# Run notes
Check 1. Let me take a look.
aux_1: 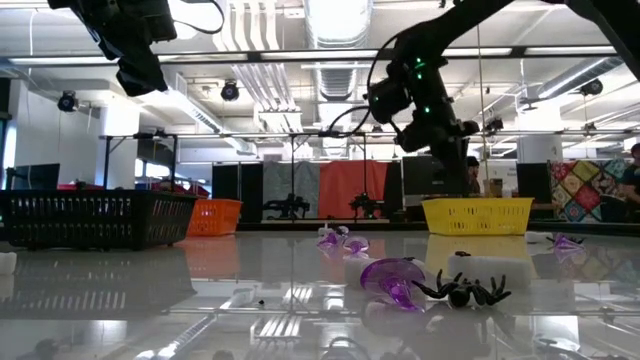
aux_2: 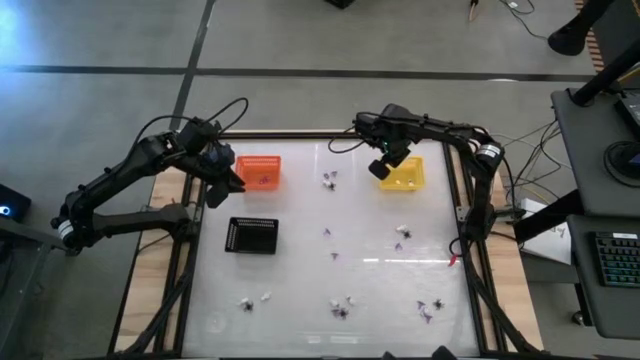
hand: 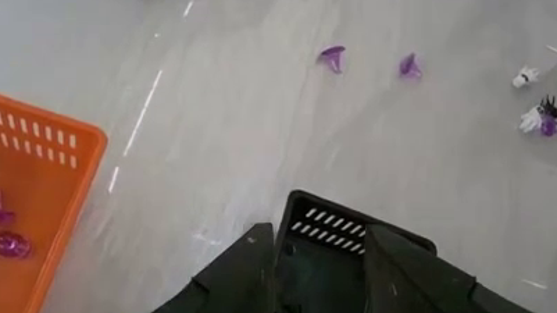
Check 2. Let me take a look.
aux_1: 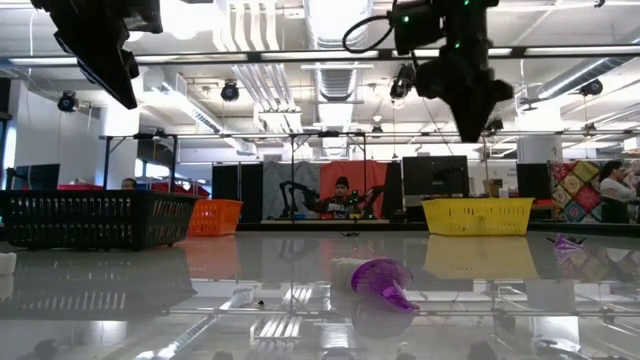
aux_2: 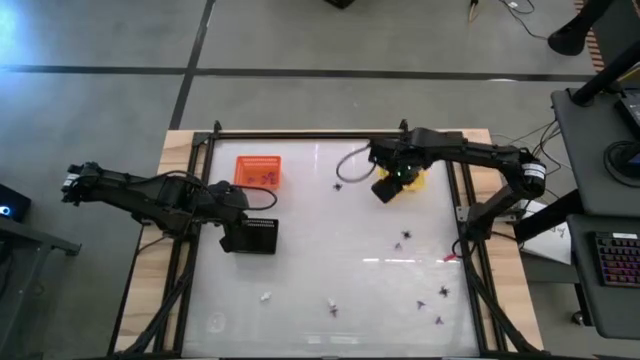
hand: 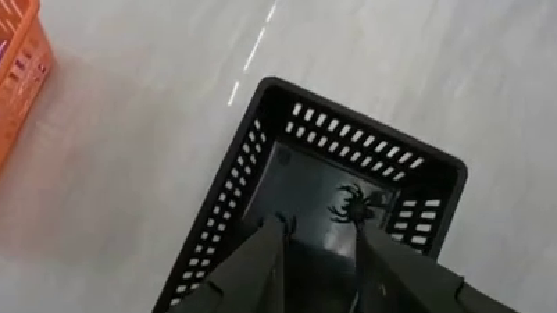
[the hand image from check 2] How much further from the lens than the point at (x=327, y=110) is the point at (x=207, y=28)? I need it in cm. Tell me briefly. 6cm more distance.
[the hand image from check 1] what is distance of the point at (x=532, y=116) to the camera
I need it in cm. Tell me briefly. That's 46cm.
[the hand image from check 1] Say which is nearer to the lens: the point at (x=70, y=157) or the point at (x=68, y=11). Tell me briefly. Looks like the point at (x=70, y=157).
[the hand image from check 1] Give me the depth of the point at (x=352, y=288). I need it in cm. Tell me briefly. About 34cm from the camera.
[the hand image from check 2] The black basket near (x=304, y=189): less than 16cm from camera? no
